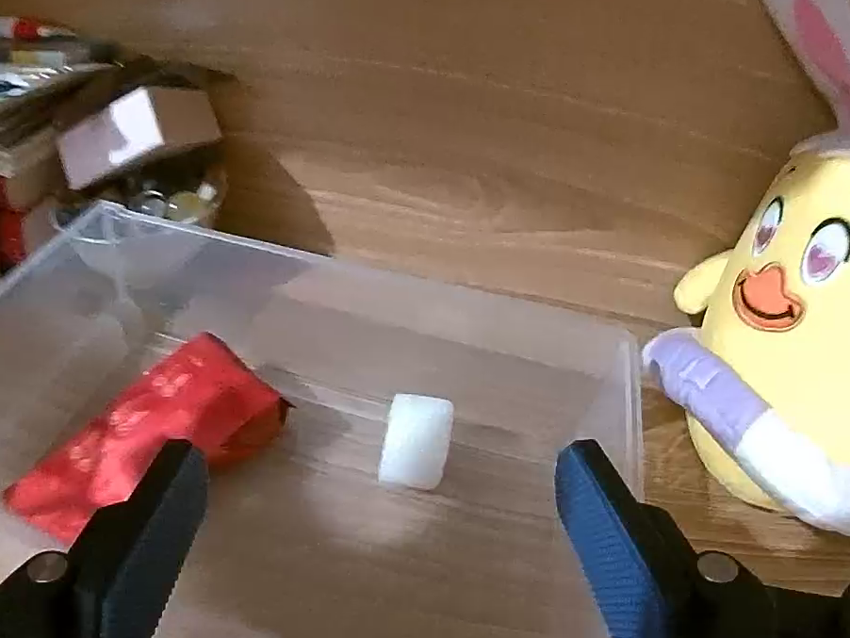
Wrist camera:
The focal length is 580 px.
Input: Would a small pan to the left move the red packet @ x=135, y=432 closer to the edge of the picture?
[1] no
[2] yes
Output: 1
Input: If crop_x is updated from the red packet @ x=135, y=432's center x to the white tape roll's center x, does the crop move toward the left or right?
[1] left
[2] right
Output: 2
